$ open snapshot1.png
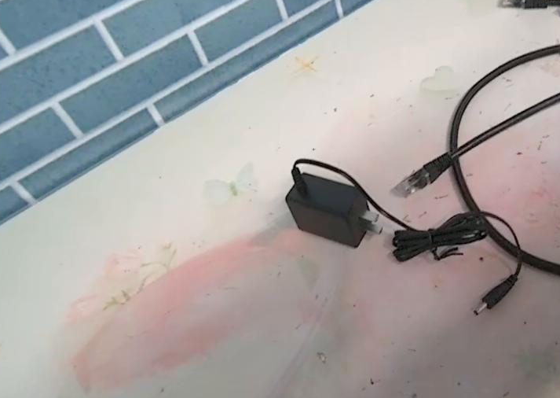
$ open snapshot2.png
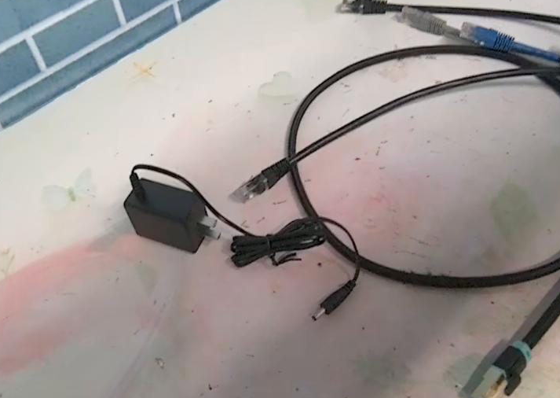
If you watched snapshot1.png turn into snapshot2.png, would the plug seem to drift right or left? left
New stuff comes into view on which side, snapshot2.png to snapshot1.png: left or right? left
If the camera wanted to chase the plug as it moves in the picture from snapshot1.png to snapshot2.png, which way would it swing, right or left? left
